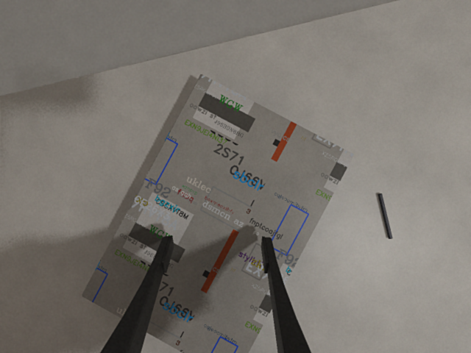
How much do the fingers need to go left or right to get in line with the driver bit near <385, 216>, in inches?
right: 5.1 inches
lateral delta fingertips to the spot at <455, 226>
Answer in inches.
right: 7.4 inches
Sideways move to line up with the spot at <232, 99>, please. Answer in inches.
right: 0.4 inches
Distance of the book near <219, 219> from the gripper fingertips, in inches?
0.7 inches
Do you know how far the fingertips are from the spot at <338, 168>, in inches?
4.0 inches
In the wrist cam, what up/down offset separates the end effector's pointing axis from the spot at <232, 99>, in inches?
up: 3.1 inches
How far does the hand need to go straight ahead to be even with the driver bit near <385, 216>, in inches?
1.1 inches
